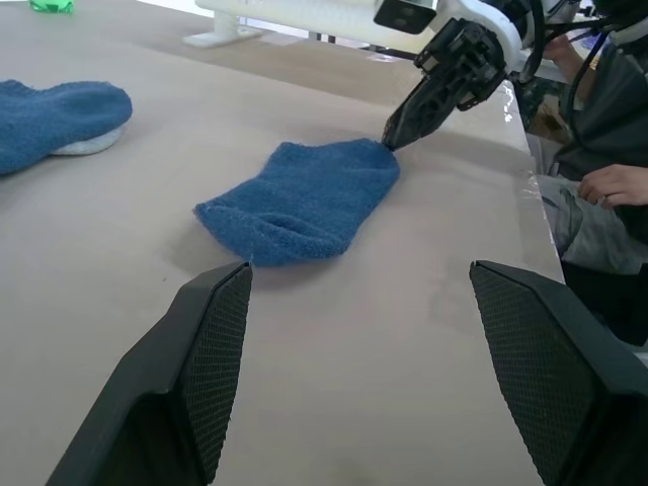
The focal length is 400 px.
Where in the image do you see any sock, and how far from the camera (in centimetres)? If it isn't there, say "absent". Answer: <305, 197>, 24.6 cm
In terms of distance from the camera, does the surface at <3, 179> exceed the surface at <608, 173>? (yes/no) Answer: No.
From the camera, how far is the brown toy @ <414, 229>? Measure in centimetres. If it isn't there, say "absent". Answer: absent
